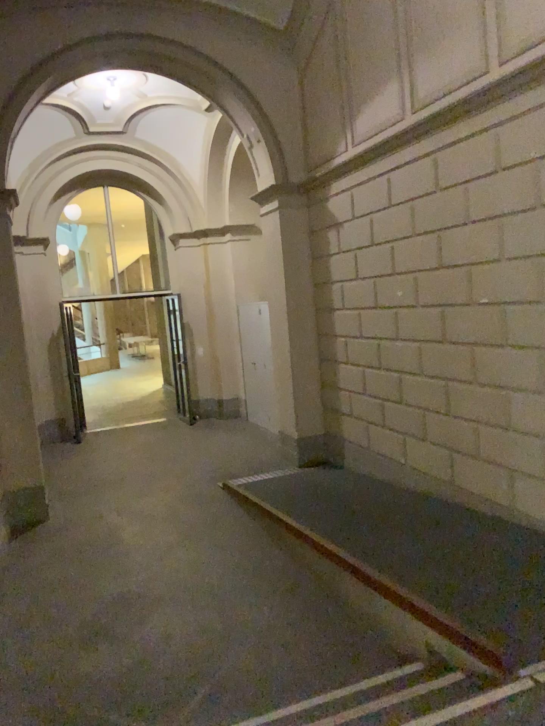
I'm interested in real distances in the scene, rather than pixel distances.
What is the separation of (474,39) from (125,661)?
14.3ft

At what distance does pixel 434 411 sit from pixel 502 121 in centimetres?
222

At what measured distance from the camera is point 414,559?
11.9 feet

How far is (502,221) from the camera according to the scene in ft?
12.6

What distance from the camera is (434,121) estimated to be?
4375 millimetres

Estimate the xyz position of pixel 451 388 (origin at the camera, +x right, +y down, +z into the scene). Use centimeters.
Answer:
(135, 21, 461)

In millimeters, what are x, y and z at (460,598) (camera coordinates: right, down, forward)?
(927, 1183, 3006)

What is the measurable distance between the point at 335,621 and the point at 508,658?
4.30ft

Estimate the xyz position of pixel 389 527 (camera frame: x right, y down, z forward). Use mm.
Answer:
(814, 1178, 4266)

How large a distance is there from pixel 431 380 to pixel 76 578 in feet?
10.1

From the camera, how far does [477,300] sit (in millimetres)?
4172

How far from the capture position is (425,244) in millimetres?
4676

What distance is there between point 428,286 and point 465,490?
159 centimetres

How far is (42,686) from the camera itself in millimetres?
3186

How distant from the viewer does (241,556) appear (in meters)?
4.54

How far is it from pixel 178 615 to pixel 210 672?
2.14 feet

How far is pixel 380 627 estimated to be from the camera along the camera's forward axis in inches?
130

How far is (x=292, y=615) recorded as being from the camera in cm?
367
